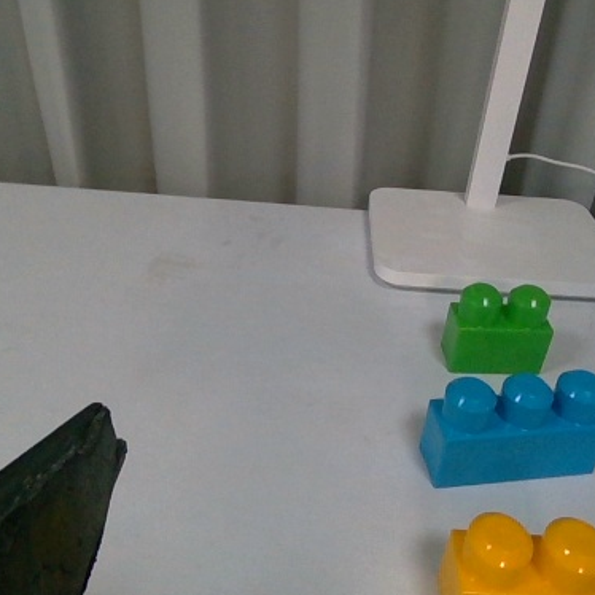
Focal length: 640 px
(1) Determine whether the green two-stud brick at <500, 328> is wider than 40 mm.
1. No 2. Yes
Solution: 2
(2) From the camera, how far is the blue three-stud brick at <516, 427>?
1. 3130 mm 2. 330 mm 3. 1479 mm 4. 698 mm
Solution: 2
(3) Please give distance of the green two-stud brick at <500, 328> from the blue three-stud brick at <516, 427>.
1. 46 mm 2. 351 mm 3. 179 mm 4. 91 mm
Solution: 4
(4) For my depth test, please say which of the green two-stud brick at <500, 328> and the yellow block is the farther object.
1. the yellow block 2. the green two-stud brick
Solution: 2
